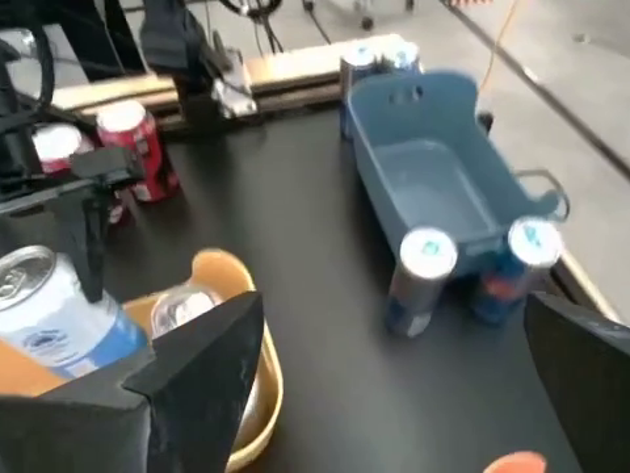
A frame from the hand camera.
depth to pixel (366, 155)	50.9 cm
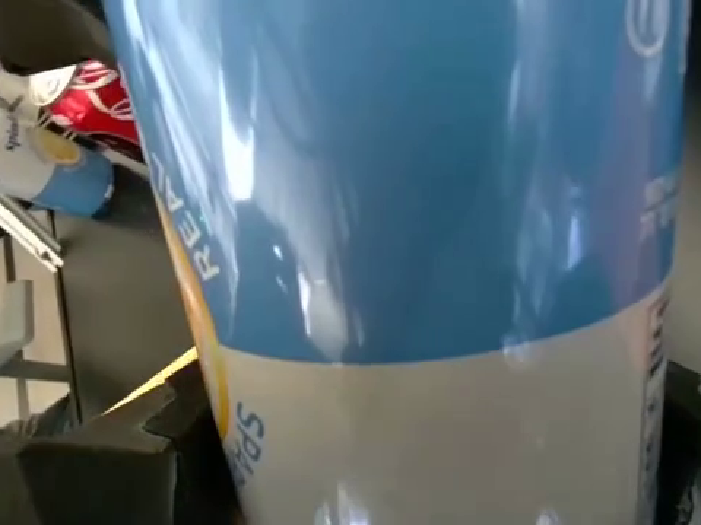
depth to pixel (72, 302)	46.9 cm
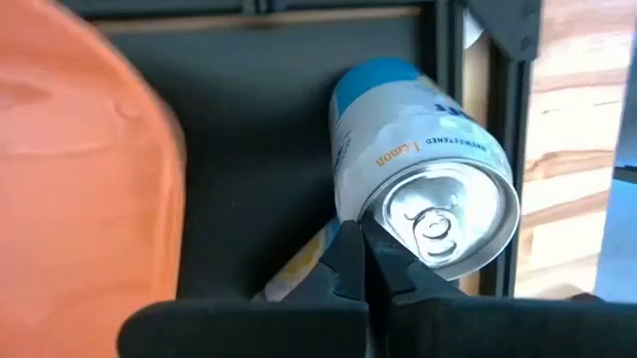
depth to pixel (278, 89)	20.3 cm
